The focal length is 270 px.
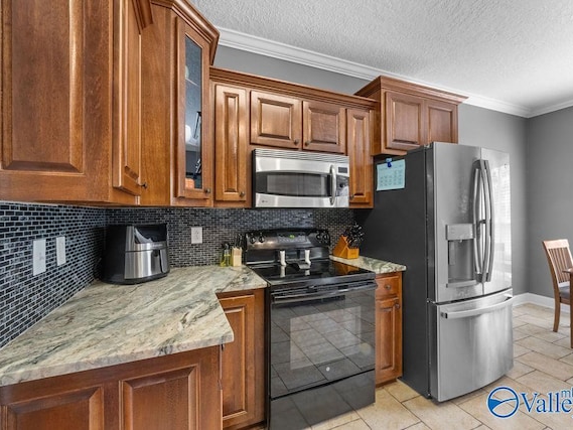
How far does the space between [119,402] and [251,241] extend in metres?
1.39

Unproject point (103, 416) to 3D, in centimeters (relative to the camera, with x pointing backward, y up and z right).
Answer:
(-86, -63, -57)

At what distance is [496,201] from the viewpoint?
6.74 ft

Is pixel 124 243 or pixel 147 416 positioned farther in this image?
pixel 124 243

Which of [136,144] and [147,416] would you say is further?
[136,144]

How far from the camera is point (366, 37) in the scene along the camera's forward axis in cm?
225

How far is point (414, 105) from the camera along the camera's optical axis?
2406 millimetres

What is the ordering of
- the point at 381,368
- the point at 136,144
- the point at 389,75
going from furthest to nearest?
the point at 389,75
the point at 381,368
the point at 136,144

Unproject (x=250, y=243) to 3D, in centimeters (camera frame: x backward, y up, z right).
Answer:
(-219, -23, -29)

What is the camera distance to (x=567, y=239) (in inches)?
136

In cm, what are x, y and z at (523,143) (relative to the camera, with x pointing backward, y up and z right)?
(-389, 102, 337)

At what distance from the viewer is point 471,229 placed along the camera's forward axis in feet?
6.38

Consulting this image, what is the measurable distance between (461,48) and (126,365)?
10.6 ft

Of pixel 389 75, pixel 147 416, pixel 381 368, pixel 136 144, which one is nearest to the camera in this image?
pixel 147 416

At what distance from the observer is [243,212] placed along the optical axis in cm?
227

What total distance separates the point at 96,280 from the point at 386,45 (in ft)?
9.35

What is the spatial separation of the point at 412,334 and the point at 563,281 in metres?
2.18

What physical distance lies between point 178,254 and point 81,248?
670 mm

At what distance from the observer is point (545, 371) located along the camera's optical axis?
2.26 meters

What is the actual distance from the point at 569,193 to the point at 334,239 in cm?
326

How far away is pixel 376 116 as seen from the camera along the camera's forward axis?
7.72ft

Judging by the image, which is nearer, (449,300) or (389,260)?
(449,300)

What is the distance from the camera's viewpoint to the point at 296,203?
6.68 ft
